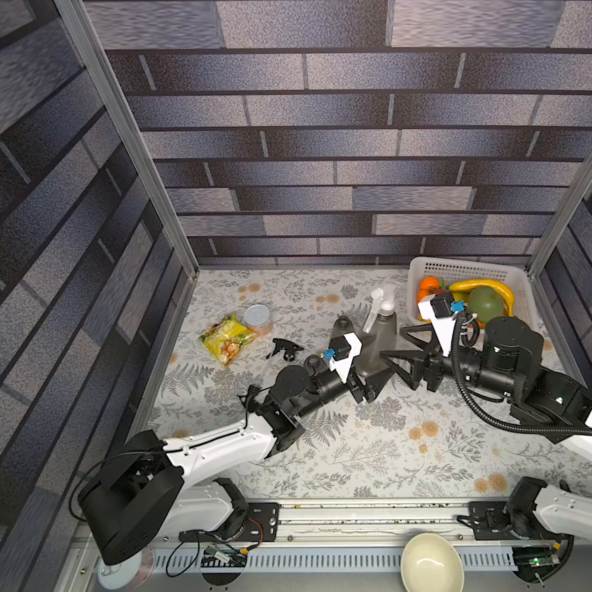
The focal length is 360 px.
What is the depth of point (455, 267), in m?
1.114
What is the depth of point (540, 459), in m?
0.841
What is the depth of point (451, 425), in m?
0.889
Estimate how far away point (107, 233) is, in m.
0.832
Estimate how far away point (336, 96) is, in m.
0.861
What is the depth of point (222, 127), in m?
0.909
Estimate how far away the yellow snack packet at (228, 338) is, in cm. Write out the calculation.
Edge pixels: (212, 351), (243, 324)
True span ~ 11.1 cm
Span in pixels = sqrt((243 - 212)**2 + (351 - 324)**2) = 41 px
Depth = focal length * true span / span in pixels = 360 * 11.1 / 41 = 97.5 cm
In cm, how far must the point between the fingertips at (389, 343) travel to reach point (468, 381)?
14.5
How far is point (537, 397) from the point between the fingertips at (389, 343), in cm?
23.8
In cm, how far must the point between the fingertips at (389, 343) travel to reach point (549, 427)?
26.2
